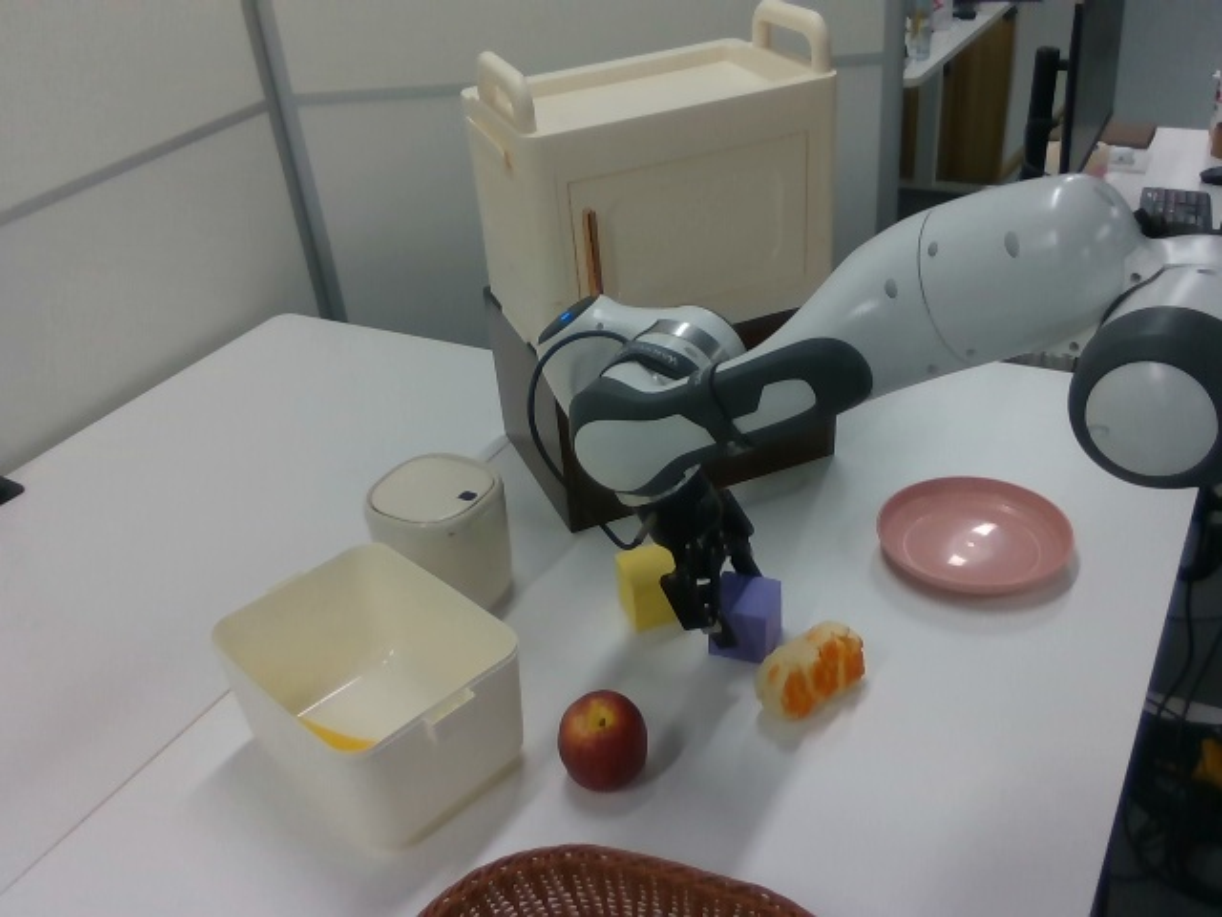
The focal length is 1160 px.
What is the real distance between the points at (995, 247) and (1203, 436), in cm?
16.6
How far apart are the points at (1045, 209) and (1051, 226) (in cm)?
1.3
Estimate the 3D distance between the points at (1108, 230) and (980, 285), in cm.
7.7
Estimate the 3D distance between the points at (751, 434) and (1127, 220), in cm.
27.4
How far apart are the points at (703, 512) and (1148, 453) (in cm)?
46.2
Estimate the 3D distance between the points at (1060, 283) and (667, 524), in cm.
44.4
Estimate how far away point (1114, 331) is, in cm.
65.1
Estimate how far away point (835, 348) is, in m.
0.763
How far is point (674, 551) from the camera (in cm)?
105.5
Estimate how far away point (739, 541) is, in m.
1.115
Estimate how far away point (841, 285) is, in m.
0.777
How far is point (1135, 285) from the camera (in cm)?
70.5
